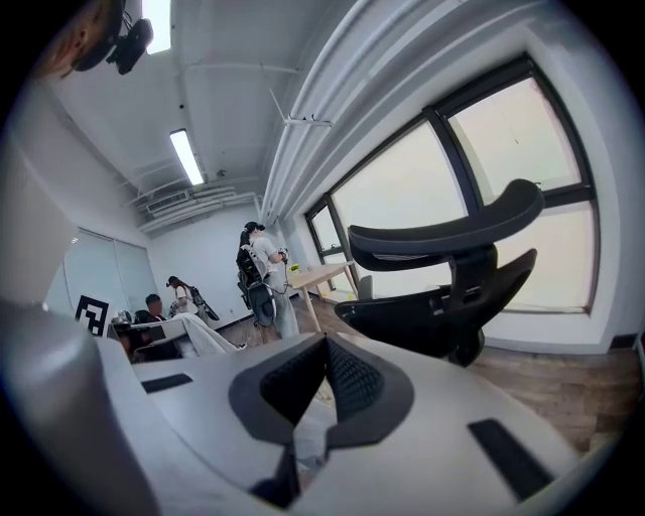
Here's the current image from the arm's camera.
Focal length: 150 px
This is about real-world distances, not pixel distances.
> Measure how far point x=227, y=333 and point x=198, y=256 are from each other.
around 5.7 feet
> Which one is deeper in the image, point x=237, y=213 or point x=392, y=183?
point x=237, y=213
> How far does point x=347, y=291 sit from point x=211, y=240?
around 10.1 feet
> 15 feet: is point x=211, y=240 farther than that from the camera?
no
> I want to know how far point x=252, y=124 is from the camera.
around 5.8 feet
